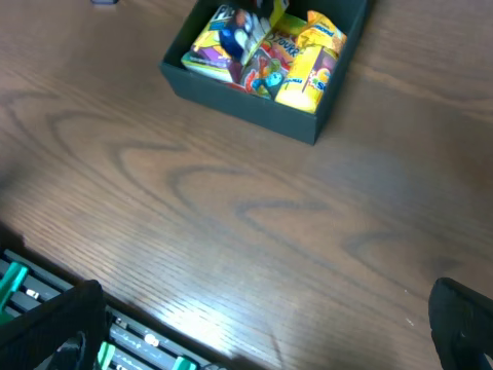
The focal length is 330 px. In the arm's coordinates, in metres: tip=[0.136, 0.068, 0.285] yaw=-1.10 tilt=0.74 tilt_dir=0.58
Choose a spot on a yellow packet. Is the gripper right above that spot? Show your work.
Yellow packet: pixel (320, 34)
Spot straight below the gripper: (289, 293)
Gap right in the image ≈ 0.047 m
Gap up in the image ≈ 0.310 m
Image right, in the arm's axes = (cos(yaw), sin(yaw)) = (cos(-1.10), sin(-1.10)) = (0.454, -0.891)
Image up, in the arm's axes = (-sin(yaw), cos(yaw)) = (0.891, 0.454)
Move = gap right × image right + gap up × image up = 0.047 × (0.454, -0.891) + 0.310 × (0.891, 0.454) = (0.298, 0.099) m
Goal = tip + move = (0.136, 0.068) + (0.298, 0.099) = (0.434, 0.167) m
Distance to move = √(0.298² + 0.099²) = 0.314 m
Lined up (within 0.02 m)? 0.314 ≥ 0.02, so no
